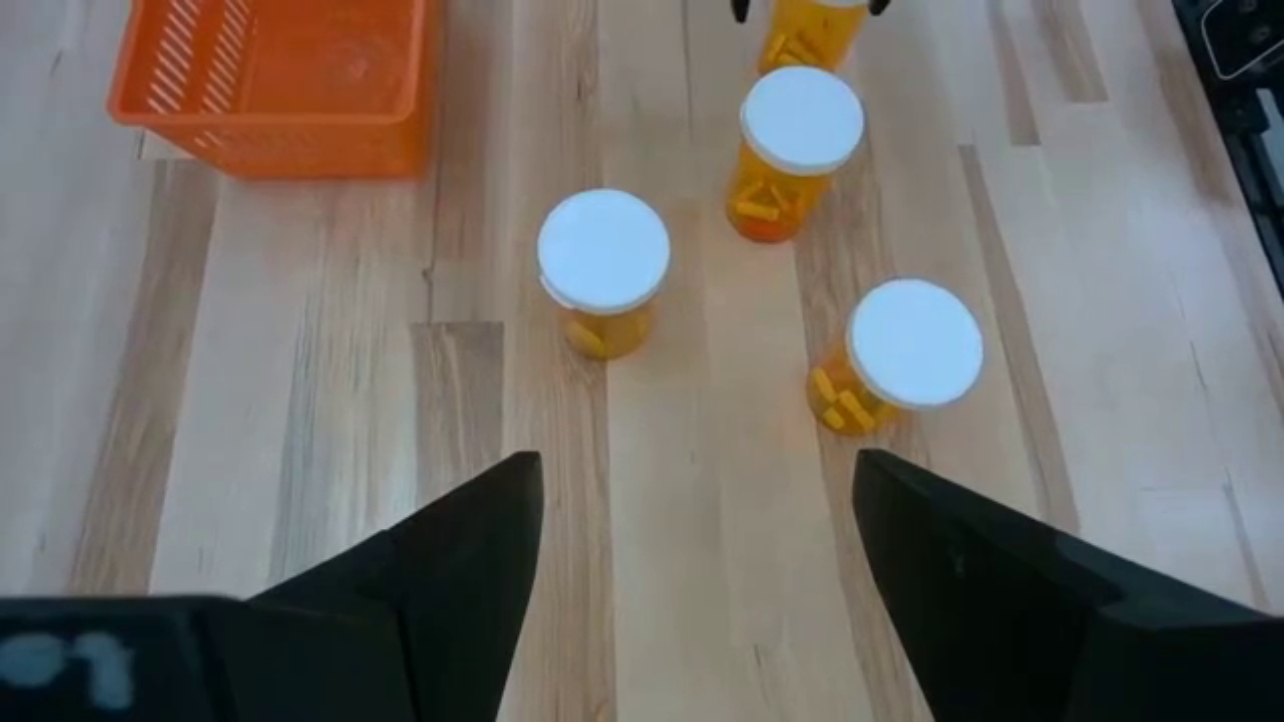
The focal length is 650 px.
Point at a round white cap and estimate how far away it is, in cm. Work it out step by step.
Pixel: (915, 347)
Endpoints: (866, 296), (964, 394)
Size in pixels = √((964 - 866)² + (394 - 296)²) = 139 px
Physical size ≈ 4.5 cm
Depth = focal length · physical size / size in pixels = 650 · 4.5 / 139 = 21.0 cm
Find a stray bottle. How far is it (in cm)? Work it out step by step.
Pixel: (799, 111)
Endpoints: (733, 221), (833, 76)
Size in pixels = √((833 - 733)² + (221 - 76)²) = 176 px
Physical size ≈ 7.2 cm
Depth = focal length · physical size / size in pixels = 650 · 7.2 / 176 = 26.6 cm
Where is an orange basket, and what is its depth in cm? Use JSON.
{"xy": [277, 83], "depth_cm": 30.9}
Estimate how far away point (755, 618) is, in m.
0.25
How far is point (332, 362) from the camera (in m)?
0.27
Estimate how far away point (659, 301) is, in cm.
28.8
